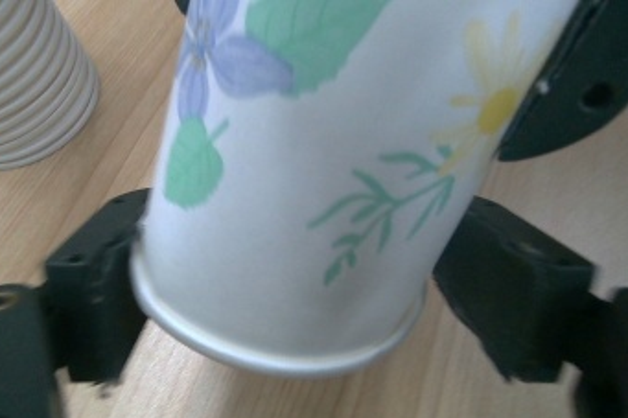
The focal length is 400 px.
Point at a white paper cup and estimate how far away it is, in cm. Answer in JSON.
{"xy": [347, 100], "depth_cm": 5.0}
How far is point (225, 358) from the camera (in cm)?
6.9
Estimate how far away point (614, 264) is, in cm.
13.3
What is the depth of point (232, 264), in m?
0.062
